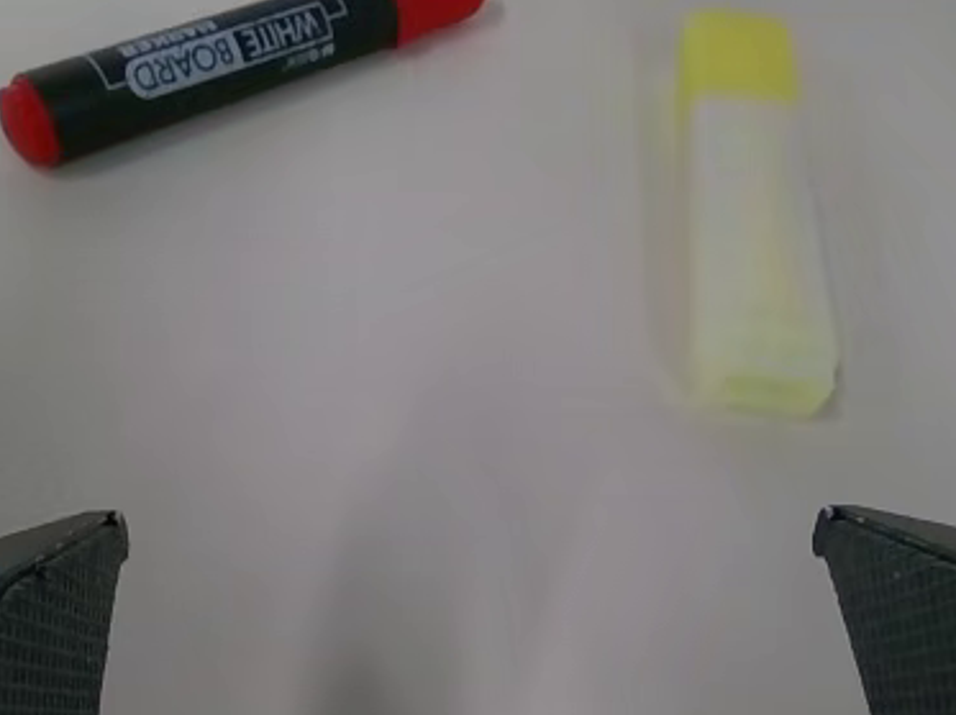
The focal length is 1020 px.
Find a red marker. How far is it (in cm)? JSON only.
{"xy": [239, 52], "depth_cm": 21.4}
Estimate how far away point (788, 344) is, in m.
0.183
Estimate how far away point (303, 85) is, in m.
0.226
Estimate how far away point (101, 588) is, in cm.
9.4
